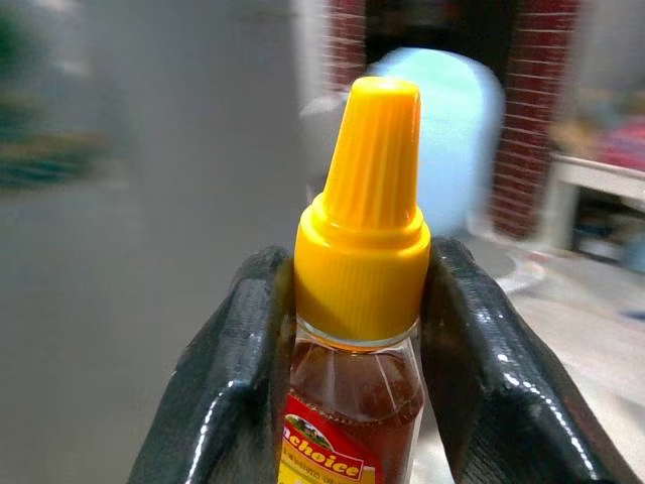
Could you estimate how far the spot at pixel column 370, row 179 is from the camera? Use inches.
Around 2.8 inches.
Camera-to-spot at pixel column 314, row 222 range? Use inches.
Around 3.1 inches.
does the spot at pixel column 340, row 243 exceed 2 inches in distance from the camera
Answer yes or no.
Yes.
